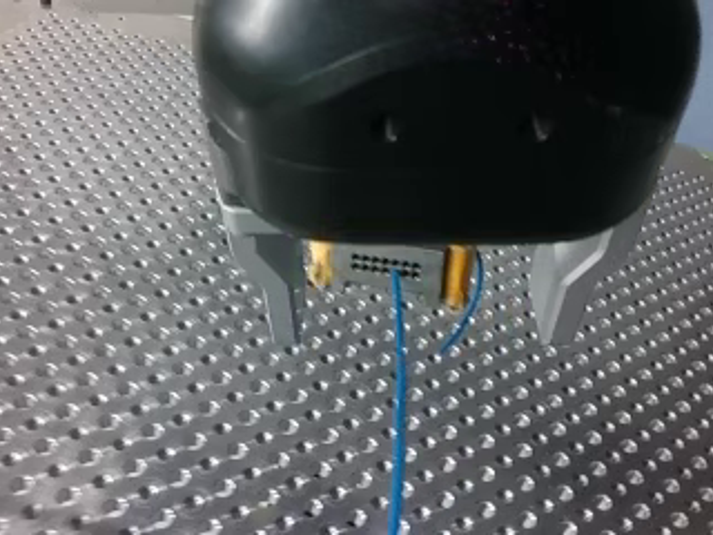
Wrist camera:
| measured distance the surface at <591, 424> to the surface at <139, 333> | 9.9in |
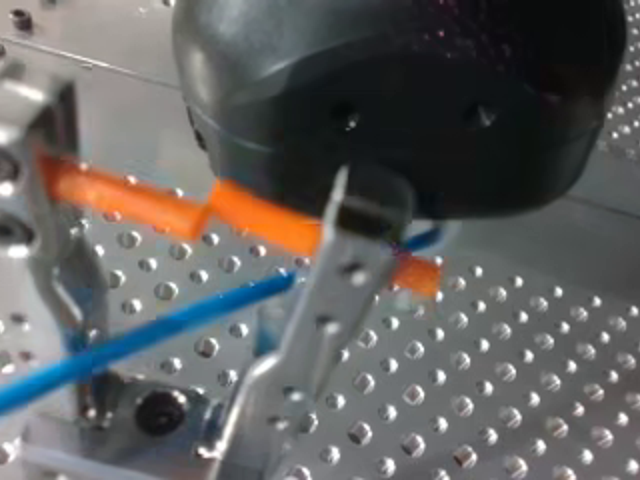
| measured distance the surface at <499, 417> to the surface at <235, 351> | 4.1in |
